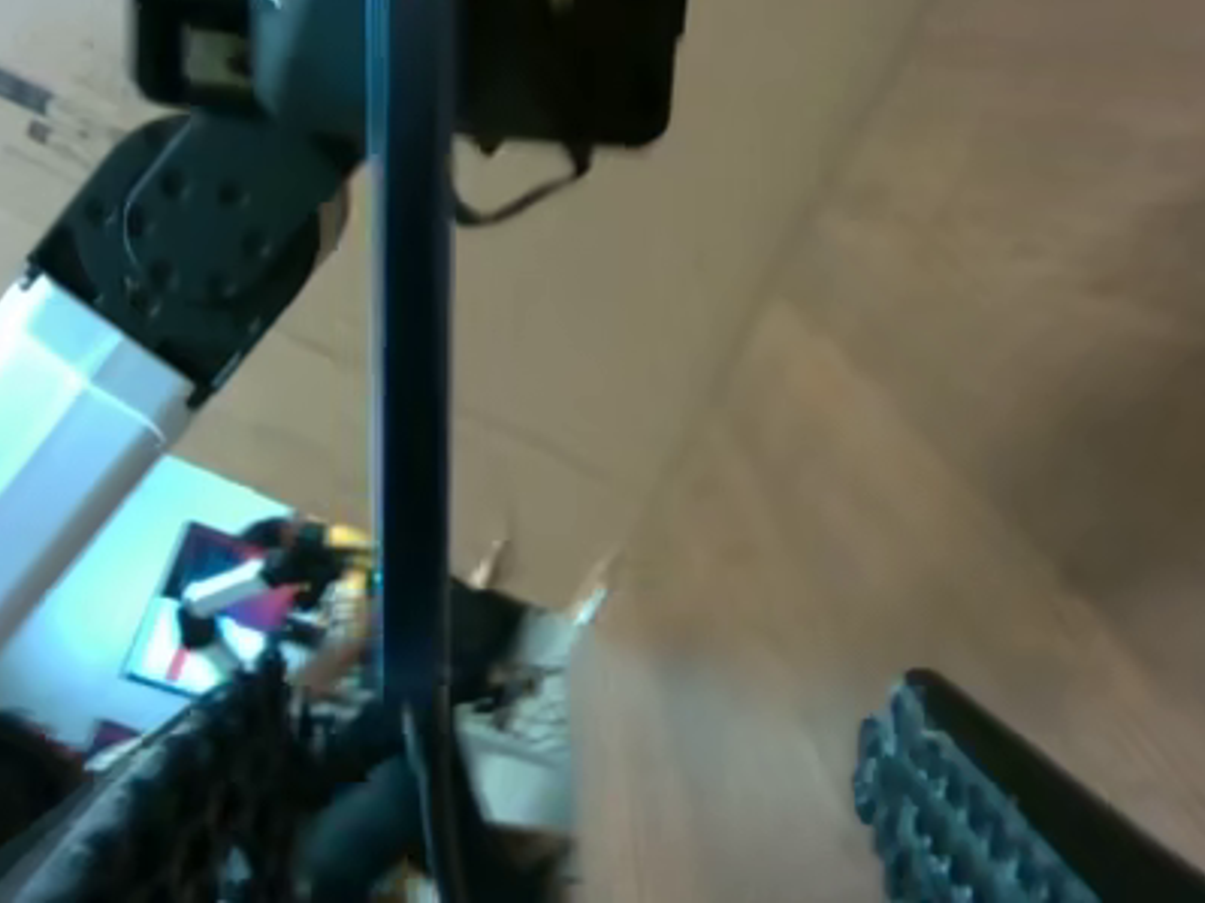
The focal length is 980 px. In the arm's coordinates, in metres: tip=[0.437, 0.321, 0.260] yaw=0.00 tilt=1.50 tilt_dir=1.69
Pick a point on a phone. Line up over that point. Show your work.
Phone: at (406, 270)
Spot straight below the gripper: right of the picture
Gap right in the picture ≈ 0.020 m, after correcting for the viewing angle (in raw pixels, the point is left of the landing spot)
Gap up in the picture ≈ 0.023 m
Picture right, in the arm's axes = (cos(yaw), sin(yaw)) = (cos(0.00), sin(0.00)) = (1.000, 0.000)
Picture up, in the arm's axes = (-sin(yaw), cos(yaw)) = (0.000, 1.000)
Move = gap right · picture right + gap up · picture up = 0.020 · (1.000, 0.000) + 0.023 · (0.000, 1.000) = (0.020, 0.023) m
New position = tip + move = (0.437, 0.321) + (0.020, 0.023) = (0.457, 0.344) m
Distance to move = √(0.020² + 0.023²) = 0.030 m
Lined up already (within 0.02 m)? 0.030 ≥ 0.02, so no
